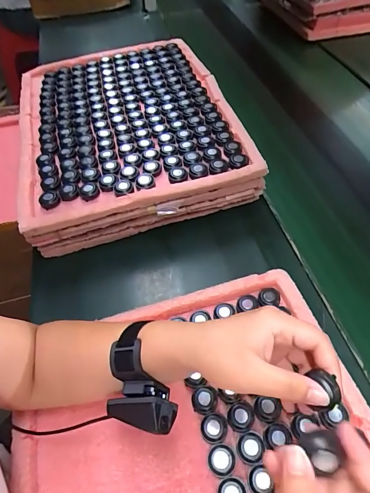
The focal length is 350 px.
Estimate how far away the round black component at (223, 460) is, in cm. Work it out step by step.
Edge pixels: (221, 444), (221, 476)
Actual size ~ 3.3 cm
Size in pixels = 476 - 444 = 32 px
Depth = focal length * actual size / size in pixels = 350 * 3.3 / 32 = 36.1 cm
